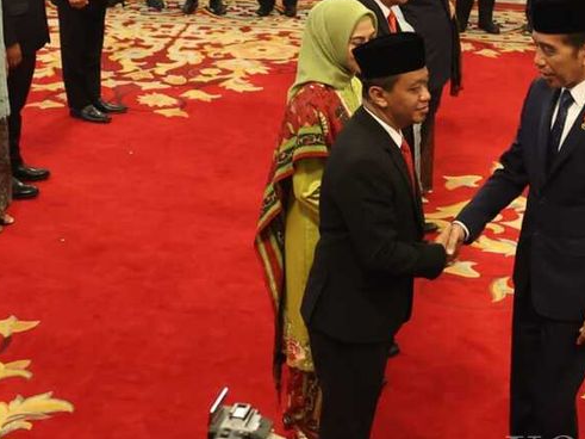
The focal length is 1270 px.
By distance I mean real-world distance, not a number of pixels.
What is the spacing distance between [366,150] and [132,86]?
16.1 feet

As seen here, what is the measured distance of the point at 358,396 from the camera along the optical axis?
3.43 meters

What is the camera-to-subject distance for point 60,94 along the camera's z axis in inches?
304

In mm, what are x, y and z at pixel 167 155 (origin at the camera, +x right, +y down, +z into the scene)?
(-662, -338, 6739)

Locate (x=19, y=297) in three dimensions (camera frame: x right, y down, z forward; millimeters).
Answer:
(-1087, 310, 5097)

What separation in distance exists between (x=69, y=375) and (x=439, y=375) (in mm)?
1309

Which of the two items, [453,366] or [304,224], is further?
[453,366]

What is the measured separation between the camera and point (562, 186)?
339cm

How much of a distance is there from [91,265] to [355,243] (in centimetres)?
236

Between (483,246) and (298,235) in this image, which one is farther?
(483,246)

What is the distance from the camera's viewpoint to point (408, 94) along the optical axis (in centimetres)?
327

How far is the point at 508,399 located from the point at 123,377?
1.34 m

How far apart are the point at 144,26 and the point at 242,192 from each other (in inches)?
142

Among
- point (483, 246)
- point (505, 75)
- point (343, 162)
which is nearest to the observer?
point (343, 162)

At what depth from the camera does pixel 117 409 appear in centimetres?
428

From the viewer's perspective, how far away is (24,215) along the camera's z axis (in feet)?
19.4

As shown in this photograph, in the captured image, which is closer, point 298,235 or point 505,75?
point 298,235

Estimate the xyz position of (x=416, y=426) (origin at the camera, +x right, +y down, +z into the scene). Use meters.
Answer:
(0.41, 0.68, 4.23)

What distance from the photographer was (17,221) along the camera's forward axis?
584 centimetres

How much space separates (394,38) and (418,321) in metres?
1.95

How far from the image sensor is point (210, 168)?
21.5ft

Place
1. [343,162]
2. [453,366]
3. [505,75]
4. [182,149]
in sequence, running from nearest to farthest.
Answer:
1. [343,162]
2. [453,366]
3. [182,149]
4. [505,75]

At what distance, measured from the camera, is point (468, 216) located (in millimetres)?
3620
